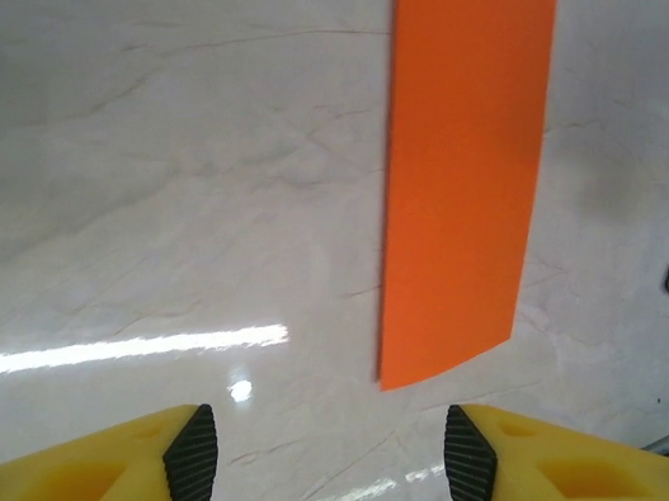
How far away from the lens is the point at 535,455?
7.0cm

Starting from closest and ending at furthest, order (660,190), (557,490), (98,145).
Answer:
(557,490), (98,145), (660,190)

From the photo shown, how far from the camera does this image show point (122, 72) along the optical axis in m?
0.136

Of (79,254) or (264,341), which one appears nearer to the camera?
(79,254)

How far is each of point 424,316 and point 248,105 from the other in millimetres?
125

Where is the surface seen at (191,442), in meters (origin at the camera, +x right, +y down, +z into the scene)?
(-0.023, 0.030, 0.079)

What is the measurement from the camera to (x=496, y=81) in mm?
220

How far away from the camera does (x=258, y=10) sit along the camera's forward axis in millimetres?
153

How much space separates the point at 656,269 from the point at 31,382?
38.7 centimetres

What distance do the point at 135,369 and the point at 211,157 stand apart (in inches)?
2.84

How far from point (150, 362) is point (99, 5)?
107mm

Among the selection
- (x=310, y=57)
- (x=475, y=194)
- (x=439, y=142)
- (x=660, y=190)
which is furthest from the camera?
(x=660, y=190)

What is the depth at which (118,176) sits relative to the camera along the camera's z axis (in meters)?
0.142

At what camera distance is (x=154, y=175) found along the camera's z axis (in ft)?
0.485

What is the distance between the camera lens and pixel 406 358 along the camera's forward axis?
23.0cm

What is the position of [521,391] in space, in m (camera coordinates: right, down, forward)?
(0.109, 0.082, 0.294)

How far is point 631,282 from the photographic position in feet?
1.122

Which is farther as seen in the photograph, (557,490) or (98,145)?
(98,145)

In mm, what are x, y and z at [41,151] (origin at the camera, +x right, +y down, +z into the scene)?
(-78, -26, 130)

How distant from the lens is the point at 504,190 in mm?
241

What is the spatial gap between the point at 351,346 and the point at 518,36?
15.6 cm

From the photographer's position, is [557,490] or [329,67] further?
[329,67]

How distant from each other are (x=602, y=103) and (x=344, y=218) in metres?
0.177
